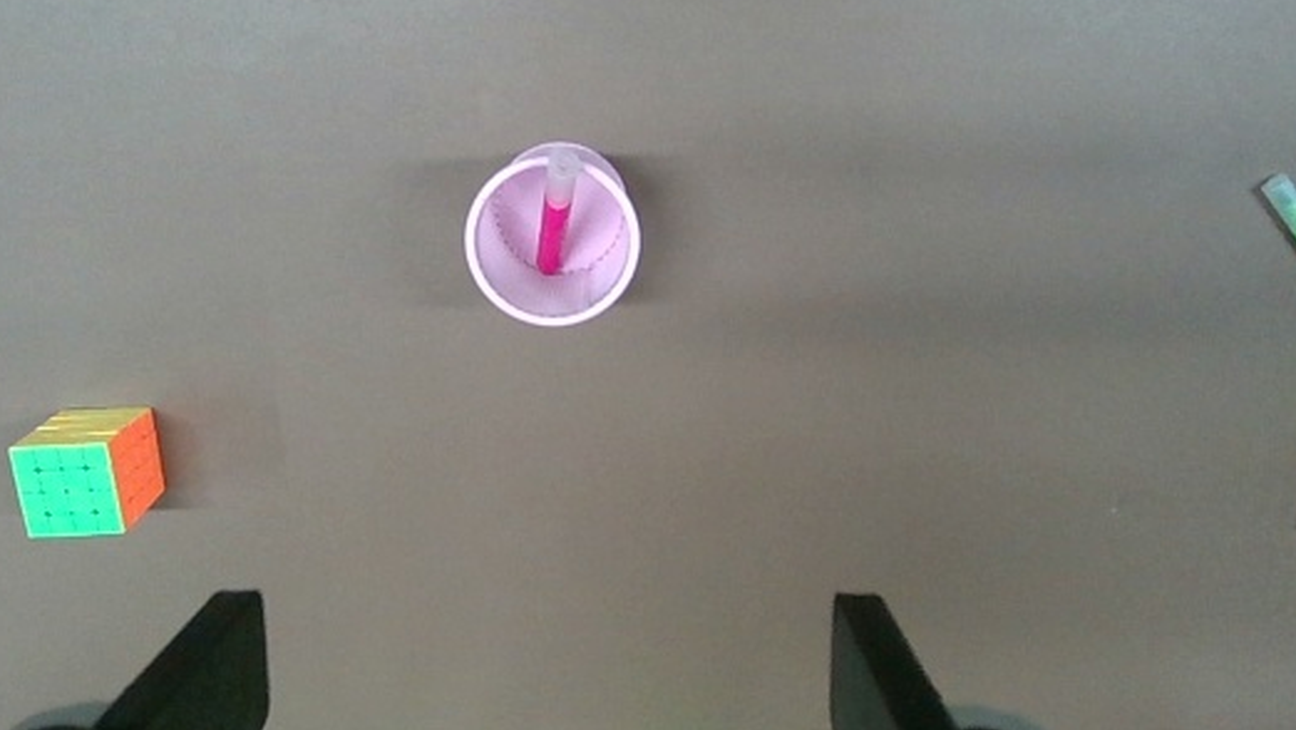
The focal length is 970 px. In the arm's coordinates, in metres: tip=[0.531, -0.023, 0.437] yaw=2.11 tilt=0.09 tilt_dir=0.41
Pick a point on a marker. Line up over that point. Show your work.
Marker: at (552, 232)
Going straight down, the gripper lands at: (601, 273)
Error right in the picture ≈ -0.026 m
Error up in the picture ≈ 0.024 m
Picture right, in the arm's axes = (cos(yaw), sin(yaw)) = (cos(2.11), sin(2.11)) = (-0.513, 0.858)
Picture up, in the arm's axes = (-sin(yaw), cos(yaw)) = (-0.858, -0.513)
Move = error right · picture right + error up · picture up = -0.026 · (-0.513, 0.858) + 0.024 · (-0.858, -0.513) = (-0.007, -0.035) m
Goal = tip + move = (0.531, -0.023) + (-0.007, -0.035) = (0.524, -0.058) m
Length of the move = √((-0.007)² + (-0.035)²) = 0.036 m
Lined up to begin with (within 0.02 m)? 0.036 ≥ 0.02, so no
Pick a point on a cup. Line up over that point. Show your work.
Cup: at (609, 269)
Going straight down, the gripper lands at: (601, 273)
Error right in the picture ≈ 0.005 m
Error up in the picture ≈ 0.002 m
Picture right, in the arm's axes = (cos(yaw), sin(yaw)) = (cos(2.11), sin(2.11)) = (-0.513, 0.858)
Picture up, in the arm's axes = (-sin(yaw), cos(yaw)) = (-0.858, -0.513)
Move = error right · picture right + error up · picture up = 0.005 · (-0.513, 0.858) + 0.002 · (-0.858, -0.513) = (-0.004, 0.003) m
Goal = tip + move = (0.531, -0.023) + (-0.004, 0.003) = (0.527, -0.020) m
Length of the move = √((-0.004)² + 0.003²) = 0.005 m
Lined up to begin with (within 0.02 m)? 0.005 < 0.02, so yes
